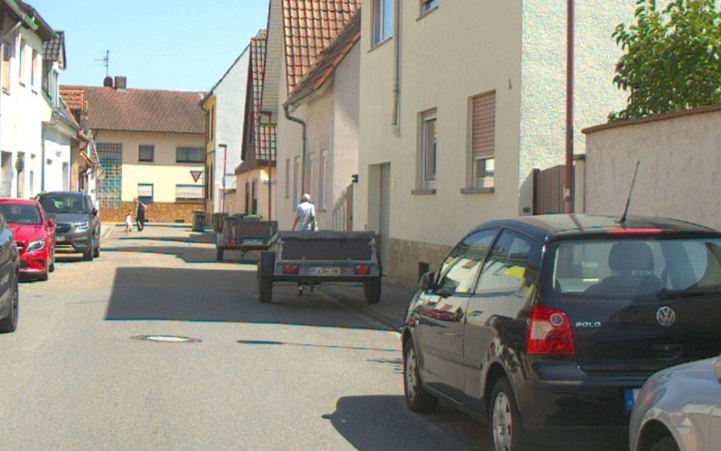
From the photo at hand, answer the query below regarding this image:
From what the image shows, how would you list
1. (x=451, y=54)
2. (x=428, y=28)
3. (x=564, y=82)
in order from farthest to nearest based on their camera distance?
(x=428, y=28)
(x=451, y=54)
(x=564, y=82)

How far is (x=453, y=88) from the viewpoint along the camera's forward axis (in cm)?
2154

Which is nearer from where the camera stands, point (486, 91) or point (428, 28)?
point (486, 91)

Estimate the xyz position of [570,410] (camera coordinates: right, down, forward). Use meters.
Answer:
(1.16, 0.98, 7.99)

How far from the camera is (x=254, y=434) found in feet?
29.6

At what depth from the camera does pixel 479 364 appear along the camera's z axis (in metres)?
9.04

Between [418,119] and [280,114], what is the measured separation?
22.5 m

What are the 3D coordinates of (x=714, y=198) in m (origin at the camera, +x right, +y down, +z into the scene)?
(2.98, -0.22, 12.31)

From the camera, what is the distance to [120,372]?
1204 centimetres

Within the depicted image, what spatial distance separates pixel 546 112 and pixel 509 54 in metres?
1.10

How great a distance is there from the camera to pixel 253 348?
14406 millimetres

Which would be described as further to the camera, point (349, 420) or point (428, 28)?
point (428, 28)

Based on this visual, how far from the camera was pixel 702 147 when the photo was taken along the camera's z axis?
12.6 meters

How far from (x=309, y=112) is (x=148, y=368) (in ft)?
85.9

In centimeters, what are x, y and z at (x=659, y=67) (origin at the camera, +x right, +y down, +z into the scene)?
(282, -143, 1369)

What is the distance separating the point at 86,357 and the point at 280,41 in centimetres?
3287

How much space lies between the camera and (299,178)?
1640 inches

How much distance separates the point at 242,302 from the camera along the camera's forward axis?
2043cm

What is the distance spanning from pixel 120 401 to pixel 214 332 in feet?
18.7

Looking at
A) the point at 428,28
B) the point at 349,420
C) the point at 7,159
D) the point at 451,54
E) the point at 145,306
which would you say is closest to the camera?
the point at 349,420

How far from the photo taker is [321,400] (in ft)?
35.8

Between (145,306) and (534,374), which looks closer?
(534,374)

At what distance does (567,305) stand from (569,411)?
559 mm
